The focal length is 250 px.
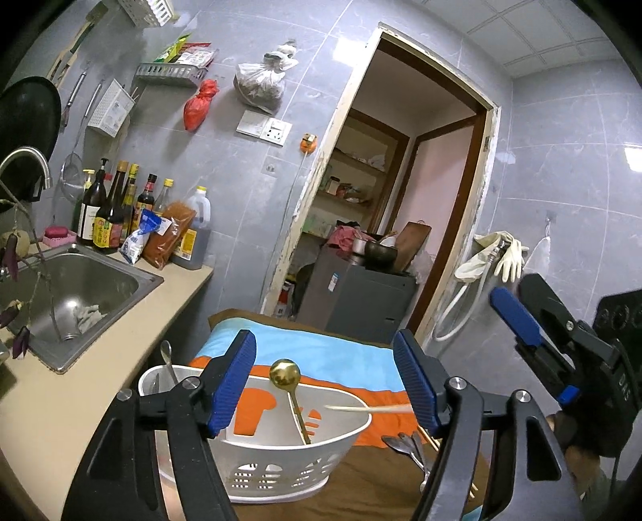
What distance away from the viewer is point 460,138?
1326 mm

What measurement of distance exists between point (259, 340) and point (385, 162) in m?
2.152

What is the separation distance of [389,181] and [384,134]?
1.554 ft

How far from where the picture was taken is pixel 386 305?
1404mm

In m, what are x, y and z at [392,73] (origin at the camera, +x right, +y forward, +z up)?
(0.553, 1.419, 1.555)

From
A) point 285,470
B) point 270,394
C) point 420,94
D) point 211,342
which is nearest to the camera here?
point 285,470

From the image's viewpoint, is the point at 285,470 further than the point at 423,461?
No

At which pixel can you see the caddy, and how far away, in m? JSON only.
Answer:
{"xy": [281, 473], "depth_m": 0.145}

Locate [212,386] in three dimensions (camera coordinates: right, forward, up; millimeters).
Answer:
(-38, 73, -40)

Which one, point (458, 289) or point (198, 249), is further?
point (458, 289)

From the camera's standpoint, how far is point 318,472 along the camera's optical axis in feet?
0.557

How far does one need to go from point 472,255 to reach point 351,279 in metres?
0.634

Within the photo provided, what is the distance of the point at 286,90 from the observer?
684 mm

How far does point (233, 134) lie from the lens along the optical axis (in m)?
0.692

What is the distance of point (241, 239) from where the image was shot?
795 millimetres

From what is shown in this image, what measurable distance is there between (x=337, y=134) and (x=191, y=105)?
513mm

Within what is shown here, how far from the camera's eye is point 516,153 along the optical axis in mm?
839

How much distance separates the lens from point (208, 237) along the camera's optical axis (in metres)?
0.724
